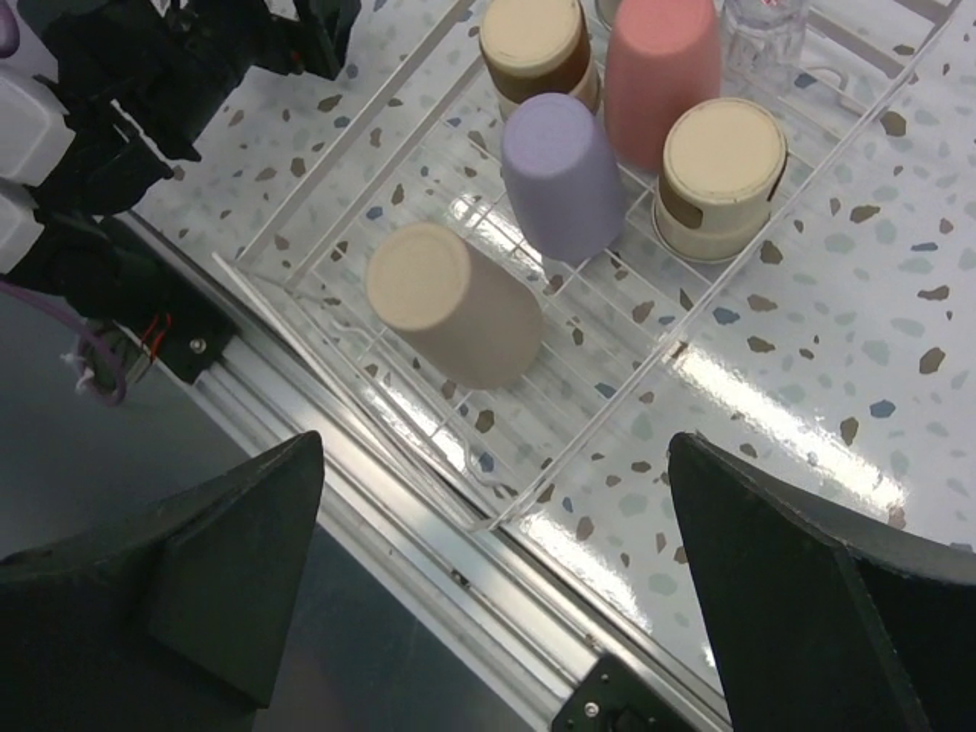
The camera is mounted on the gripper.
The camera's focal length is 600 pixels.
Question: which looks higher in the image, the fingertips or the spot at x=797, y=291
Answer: The spot at x=797, y=291 is higher in the image.

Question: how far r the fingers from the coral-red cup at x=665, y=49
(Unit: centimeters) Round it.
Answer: About 27 cm from the coral-red cup at x=665, y=49.

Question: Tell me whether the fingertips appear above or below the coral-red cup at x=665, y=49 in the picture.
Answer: In the picture, the fingertips are below the coral-red cup at x=665, y=49.

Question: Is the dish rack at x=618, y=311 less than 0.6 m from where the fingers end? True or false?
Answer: true

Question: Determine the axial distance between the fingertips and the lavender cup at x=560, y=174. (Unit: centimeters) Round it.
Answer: Roughly 21 cm ahead of the tips.

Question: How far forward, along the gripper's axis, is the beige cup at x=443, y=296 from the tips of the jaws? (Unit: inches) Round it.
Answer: Roughly 6 in.

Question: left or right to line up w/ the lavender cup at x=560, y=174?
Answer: It's right for the lavender cup at x=560, y=174.

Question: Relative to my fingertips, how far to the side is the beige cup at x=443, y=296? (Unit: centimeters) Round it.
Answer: It comes to 3 cm to the left.

